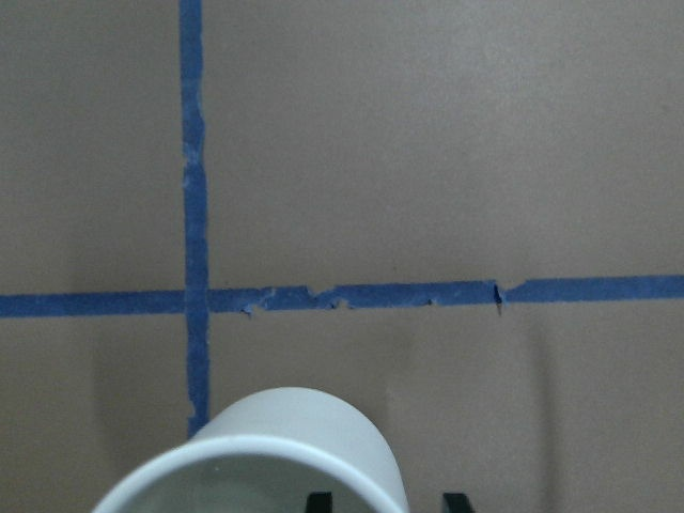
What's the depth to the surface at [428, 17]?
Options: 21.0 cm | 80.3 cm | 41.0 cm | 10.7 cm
21.0 cm
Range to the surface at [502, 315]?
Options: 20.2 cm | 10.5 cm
20.2 cm
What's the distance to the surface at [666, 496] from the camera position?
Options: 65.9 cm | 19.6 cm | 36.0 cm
19.6 cm
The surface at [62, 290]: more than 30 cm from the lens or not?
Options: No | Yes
No
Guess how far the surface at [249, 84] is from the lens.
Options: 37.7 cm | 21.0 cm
21.0 cm
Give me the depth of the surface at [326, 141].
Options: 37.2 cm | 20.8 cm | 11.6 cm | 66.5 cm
20.8 cm
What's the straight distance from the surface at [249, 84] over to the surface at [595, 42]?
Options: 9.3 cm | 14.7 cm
14.7 cm
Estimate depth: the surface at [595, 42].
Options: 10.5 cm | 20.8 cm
20.8 cm
